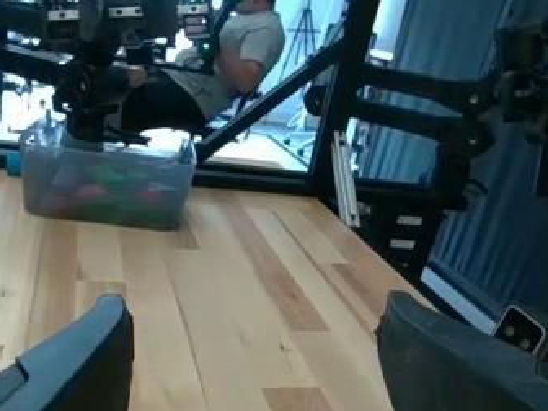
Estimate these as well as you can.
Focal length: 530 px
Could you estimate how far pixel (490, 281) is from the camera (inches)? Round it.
92 inches
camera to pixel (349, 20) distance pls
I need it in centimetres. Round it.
75 centimetres
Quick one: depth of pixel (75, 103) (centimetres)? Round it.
61 centimetres
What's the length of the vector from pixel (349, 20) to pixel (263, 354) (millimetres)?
511 millimetres
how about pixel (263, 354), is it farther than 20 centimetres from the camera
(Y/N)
Y
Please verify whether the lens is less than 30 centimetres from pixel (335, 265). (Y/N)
N
